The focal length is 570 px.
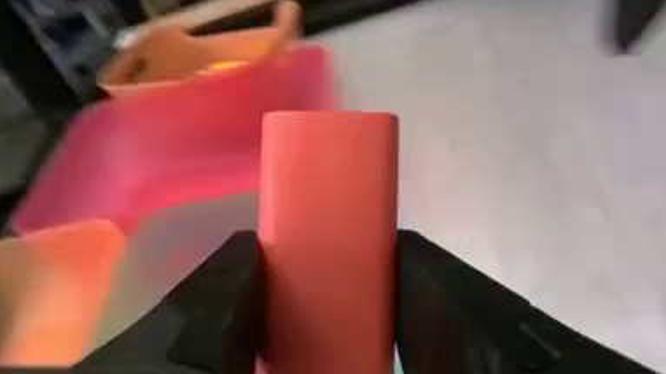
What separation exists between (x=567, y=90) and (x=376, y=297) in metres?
0.298

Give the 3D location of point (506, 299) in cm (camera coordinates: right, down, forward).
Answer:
(2.3, 1.5, 8.0)

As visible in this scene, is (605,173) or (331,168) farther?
(605,173)

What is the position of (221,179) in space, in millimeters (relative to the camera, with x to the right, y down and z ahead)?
(-79, -6, 389)

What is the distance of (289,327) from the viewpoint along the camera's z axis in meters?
0.094

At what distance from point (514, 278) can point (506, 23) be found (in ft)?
0.740

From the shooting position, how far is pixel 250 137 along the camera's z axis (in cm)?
39.7

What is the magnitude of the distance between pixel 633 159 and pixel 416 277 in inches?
9.90

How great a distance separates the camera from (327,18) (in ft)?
1.646

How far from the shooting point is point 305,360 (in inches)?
3.70

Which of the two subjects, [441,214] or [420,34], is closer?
[441,214]

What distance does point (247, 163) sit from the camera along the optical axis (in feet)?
1.284

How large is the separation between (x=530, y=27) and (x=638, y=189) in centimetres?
16.8

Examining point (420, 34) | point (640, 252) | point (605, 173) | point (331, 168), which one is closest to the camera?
point (331, 168)

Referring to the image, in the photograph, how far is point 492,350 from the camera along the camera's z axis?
0.218ft

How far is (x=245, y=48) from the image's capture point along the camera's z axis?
45.9 cm

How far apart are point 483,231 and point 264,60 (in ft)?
0.556

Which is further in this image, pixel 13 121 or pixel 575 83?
pixel 13 121

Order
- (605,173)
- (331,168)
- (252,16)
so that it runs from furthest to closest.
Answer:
1. (252,16)
2. (605,173)
3. (331,168)

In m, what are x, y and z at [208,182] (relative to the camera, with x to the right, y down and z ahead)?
(-0.088, -0.003, 0.389)

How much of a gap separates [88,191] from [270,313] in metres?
0.311

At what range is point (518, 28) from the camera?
414 millimetres

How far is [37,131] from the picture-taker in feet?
8.374
